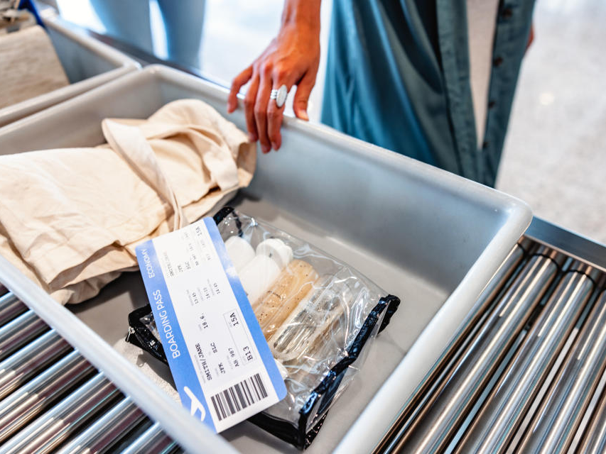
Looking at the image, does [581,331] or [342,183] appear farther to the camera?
[342,183]

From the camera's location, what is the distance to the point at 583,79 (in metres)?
2.09

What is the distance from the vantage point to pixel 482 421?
0.37m

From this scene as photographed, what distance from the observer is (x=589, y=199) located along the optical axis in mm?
1549

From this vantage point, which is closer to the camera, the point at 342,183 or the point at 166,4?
the point at 342,183

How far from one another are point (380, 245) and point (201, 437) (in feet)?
1.08

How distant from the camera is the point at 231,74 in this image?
1.89 metres

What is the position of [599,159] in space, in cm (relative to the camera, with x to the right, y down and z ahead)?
(114, -26, 169)

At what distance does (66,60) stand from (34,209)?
480 millimetres

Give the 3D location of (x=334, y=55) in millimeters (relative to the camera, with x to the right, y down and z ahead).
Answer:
(66, -355, 912)

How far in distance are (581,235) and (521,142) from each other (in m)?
1.44

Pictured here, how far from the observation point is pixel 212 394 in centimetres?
35

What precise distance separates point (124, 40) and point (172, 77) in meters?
0.37

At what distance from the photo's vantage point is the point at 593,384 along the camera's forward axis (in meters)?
0.39

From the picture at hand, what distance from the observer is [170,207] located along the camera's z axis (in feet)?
1.73

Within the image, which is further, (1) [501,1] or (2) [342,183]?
(1) [501,1]

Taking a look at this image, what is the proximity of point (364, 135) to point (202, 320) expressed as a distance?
0.65m

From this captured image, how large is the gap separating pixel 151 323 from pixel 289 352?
0.44 ft

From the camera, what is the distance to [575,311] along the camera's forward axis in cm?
45

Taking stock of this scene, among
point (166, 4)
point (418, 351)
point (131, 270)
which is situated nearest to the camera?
point (418, 351)

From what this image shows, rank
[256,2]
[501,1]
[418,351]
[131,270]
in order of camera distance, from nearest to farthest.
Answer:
[418,351]
[131,270]
[501,1]
[256,2]

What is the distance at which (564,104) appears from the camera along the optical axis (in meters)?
1.94

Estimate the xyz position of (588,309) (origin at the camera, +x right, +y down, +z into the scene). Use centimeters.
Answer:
(30, 9, 45)
